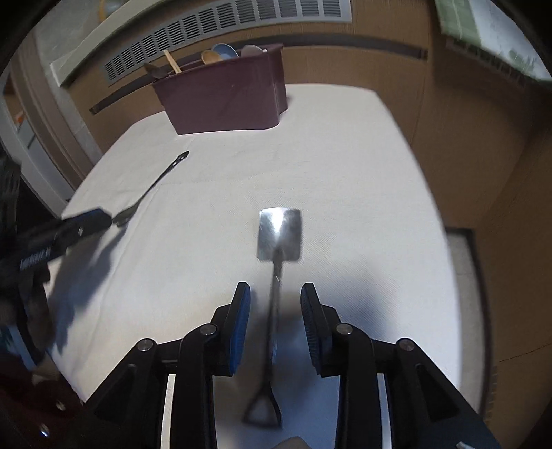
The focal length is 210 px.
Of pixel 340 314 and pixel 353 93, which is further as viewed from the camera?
pixel 353 93

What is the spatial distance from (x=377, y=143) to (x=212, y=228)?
199 millimetres

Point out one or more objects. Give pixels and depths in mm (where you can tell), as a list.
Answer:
- small shovel-shaped utensil (279, 238): 156 mm
- wood-panelled counter wall (465, 114)

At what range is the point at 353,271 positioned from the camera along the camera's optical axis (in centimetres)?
13.3

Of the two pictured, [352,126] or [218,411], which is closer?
[218,411]

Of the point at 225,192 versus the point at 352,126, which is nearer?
the point at 225,192

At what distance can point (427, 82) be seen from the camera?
0.251 metres

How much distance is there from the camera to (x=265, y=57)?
0.172 meters

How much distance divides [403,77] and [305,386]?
18.84 inches

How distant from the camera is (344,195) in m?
0.170

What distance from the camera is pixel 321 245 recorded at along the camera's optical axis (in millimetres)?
148

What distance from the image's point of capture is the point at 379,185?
0.171 meters

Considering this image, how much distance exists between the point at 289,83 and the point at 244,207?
1.070 ft

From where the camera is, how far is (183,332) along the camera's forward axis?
125 mm

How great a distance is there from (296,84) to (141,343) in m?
0.446

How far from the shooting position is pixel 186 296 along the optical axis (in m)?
0.140

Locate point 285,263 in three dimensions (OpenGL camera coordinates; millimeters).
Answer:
(7, -20, -144)

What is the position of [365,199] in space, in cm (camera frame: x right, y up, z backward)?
(7.5, 2.8, -16.4)
